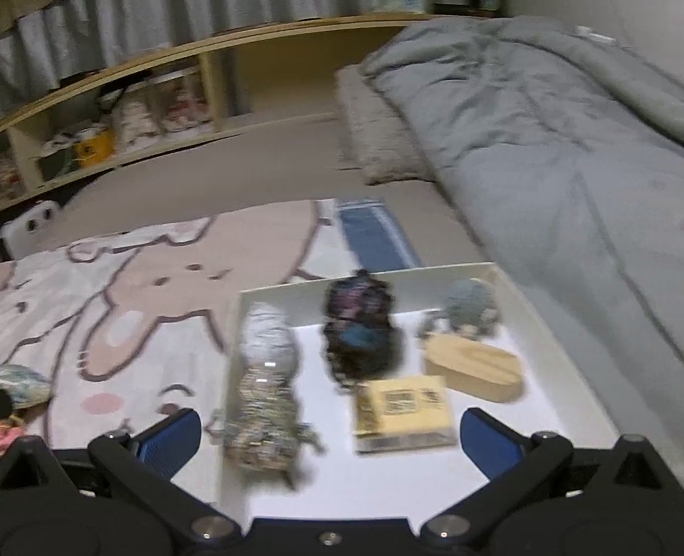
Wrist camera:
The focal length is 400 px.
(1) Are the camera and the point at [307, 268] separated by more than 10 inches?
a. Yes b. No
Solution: a. Yes
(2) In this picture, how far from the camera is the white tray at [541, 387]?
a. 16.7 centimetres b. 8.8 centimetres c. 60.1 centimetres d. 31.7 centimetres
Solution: d. 31.7 centimetres
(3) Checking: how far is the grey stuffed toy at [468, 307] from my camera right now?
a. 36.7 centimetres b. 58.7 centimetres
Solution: a. 36.7 centimetres
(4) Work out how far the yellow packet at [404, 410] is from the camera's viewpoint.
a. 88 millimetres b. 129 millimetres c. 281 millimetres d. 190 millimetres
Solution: c. 281 millimetres
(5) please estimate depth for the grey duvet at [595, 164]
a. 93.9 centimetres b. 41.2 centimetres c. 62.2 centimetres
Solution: b. 41.2 centimetres
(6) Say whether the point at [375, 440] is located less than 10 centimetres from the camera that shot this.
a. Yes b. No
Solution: b. No
